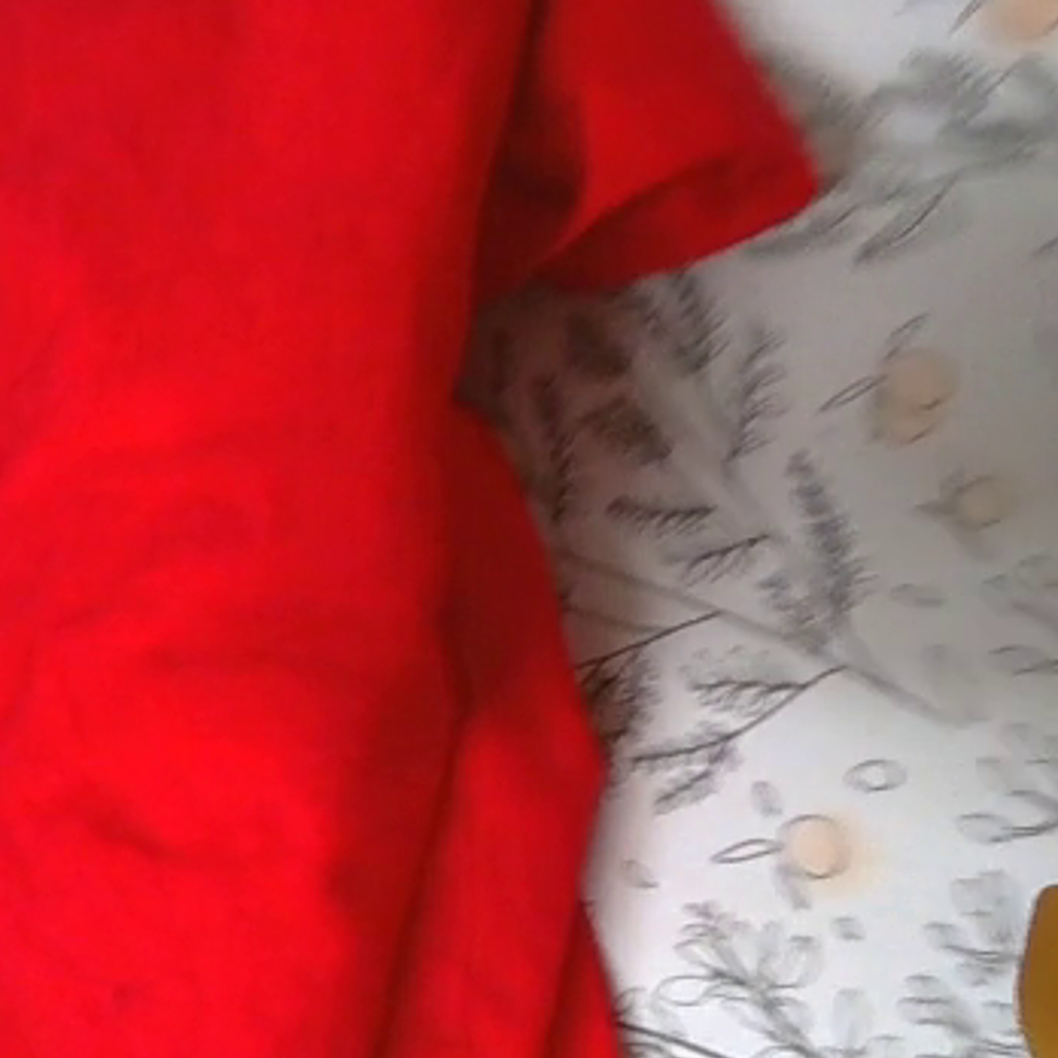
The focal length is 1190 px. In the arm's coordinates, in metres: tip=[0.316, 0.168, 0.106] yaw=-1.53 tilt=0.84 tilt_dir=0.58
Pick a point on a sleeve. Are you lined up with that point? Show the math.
Sleeve: at (646, 104)
Where the gripper would land if it went straight down: (814, 881)
Offset right in the image ≈ -0.008 m
Offset up in the image ≈ 0.114 m
Image right, in the arm's axes = (cos(yaw), sin(yaw)) = (cos(-1.53), sin(-1.53)) = (0.041, -0.999)
Image up, in the arm's axes = (-sin(yaw), cos(yaw)) = (0.999, 0.041)
Move = offset right × image right + offset up × image up = -0.008 × (0.041, -0.999) + 0.114 × (0.999, 0.041) = (0.114, 0.013) m
New position = tip + move = (0.316, 0.168) + (0.114, 0.013) = (0.430, 0.181) m
Length of the move = √(0.114² + 0.013²) = 0.115 m
Lined up (within 0.02 m)? 0.115 ≥ 0.02, so no
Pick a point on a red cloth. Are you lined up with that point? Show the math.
Red cloth: at (114, 469)
Where the gripper would land if it went straight down: (814, 881)
Offset right in the image ≈ -0.090 m
Offset up in the image ≈ 0.064 m
Image right, in the arm's axes = (cos(yaw), sin(yaw)) = (cos(-1.53), sin(-1.53)) = (0.041, -0.999)
Image up, in the arm's axes = (-sin(yaw), cos(yaw)) = (0.999, 0.041)
Move = offset right × image right + offset up × image up = -0.090 × (0.041, -0.999) + 0.064 × (0.999, 0.041) = (0.060, 0.093) m
New position = tip + move = (0.316, 0.168) + (0.060, 0.093) = (0.376, 0.261) m
Length of the move = √(0.060² + 0.093²) = 0.111 m
Lined up (within 0.02 m)? 0.111 ≥ 0.02, so no
